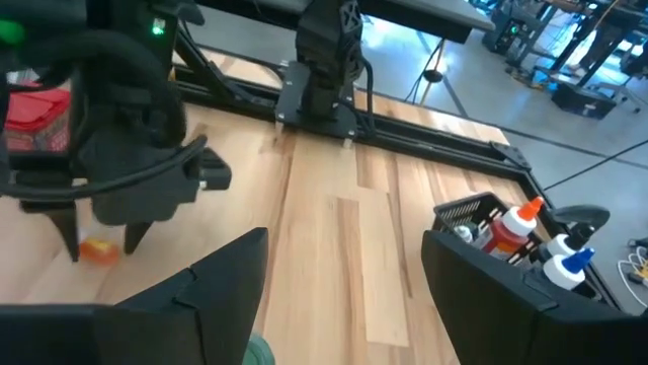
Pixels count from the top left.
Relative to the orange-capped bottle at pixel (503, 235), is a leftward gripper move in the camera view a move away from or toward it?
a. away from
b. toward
a

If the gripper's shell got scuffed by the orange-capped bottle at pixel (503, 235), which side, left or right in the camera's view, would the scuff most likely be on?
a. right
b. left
a

